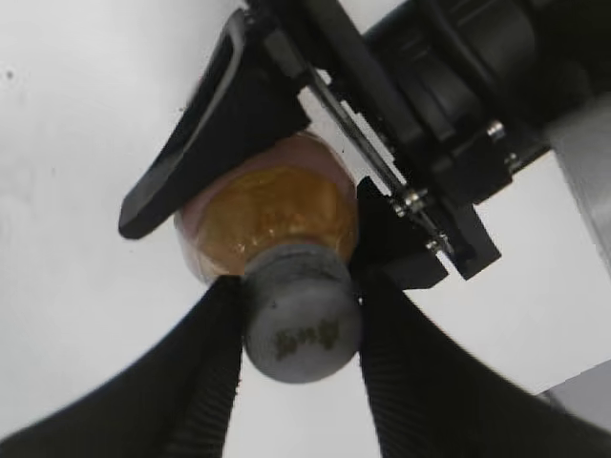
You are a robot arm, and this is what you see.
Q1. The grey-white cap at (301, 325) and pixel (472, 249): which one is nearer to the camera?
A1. The nearer one is the grey-white cap at (301, 325).

